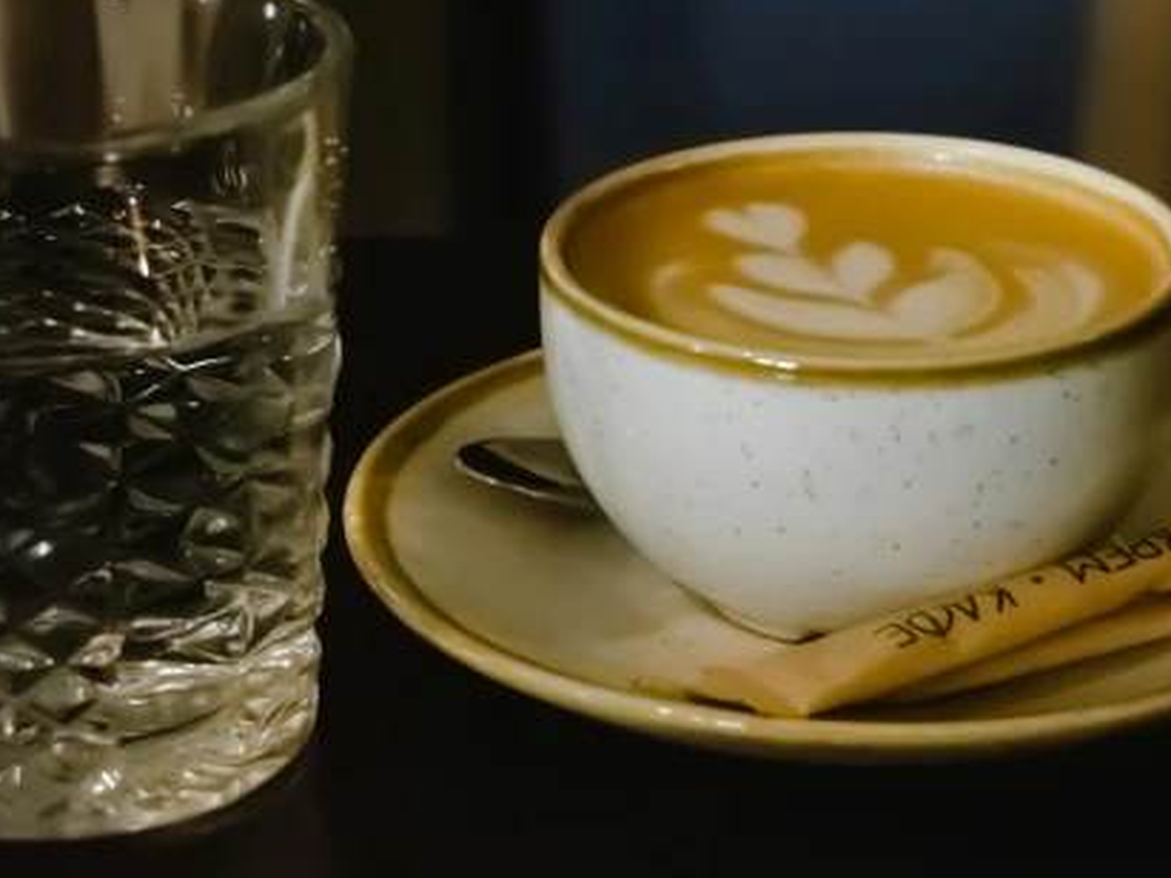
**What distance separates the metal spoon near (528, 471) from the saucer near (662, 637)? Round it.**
About 5 cm apart.

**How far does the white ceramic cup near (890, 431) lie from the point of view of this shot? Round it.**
The camera is 52 cm from the white ceramic cup near (890, 431).

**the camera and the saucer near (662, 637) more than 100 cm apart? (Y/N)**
N.

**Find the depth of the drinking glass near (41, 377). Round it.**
Somewhere near 51 cm.

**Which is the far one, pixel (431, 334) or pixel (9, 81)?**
It's pixel (431, 334).

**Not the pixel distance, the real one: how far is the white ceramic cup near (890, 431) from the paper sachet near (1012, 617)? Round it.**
Close to 3 cm.

